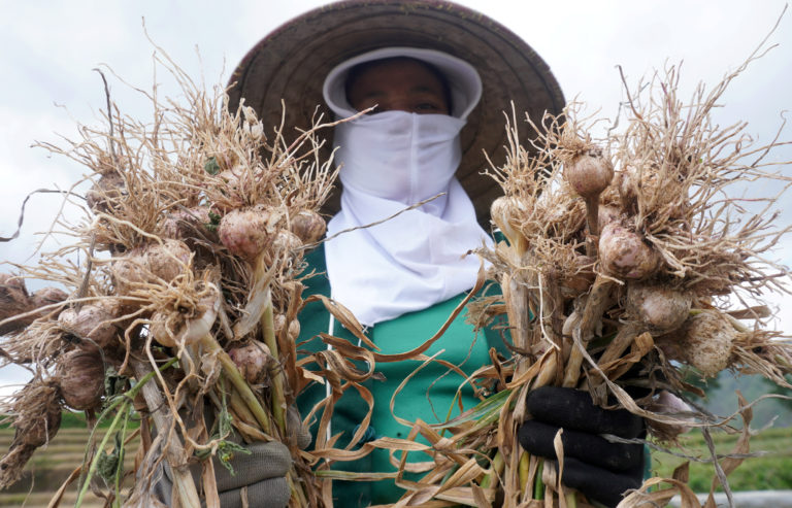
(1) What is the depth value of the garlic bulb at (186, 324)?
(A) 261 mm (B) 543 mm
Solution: (B)
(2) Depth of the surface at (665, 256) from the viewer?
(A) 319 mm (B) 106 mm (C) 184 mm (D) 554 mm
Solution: (D)
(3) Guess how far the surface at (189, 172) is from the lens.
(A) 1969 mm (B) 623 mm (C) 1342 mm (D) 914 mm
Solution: (B)
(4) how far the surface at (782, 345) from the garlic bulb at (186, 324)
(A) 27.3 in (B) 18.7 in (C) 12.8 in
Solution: (B)
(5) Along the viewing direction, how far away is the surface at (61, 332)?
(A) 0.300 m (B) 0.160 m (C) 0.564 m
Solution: (C)
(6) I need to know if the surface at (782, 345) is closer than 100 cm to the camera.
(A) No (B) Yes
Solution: (B)
